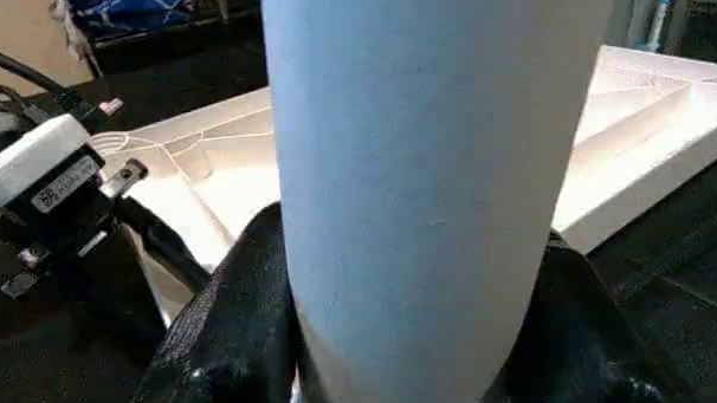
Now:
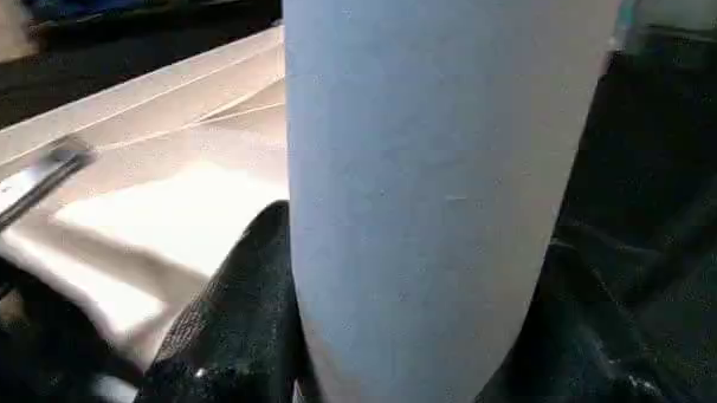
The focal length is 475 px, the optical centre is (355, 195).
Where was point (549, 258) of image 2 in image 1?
on the gripper
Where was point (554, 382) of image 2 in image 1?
on the gripper
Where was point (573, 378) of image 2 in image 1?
on the gripper
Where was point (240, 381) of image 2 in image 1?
on the gripper
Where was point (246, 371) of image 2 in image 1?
on the gripper
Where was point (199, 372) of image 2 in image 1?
on the gripper
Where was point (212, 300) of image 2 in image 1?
on the gripper
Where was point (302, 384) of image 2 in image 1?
on the gripper
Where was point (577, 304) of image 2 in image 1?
on the gripper
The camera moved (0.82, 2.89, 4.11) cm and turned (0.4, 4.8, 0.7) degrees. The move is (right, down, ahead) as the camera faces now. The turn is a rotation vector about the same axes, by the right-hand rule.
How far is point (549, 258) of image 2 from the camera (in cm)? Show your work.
In image 1: it moves with the camera, so can't triangulate
Estimated depth ≈ 7.5 cm
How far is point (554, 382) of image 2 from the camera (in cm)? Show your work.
In image 1: it moves with the camera, so can't triangulate
Estimated depth ≈ 6.5 cm
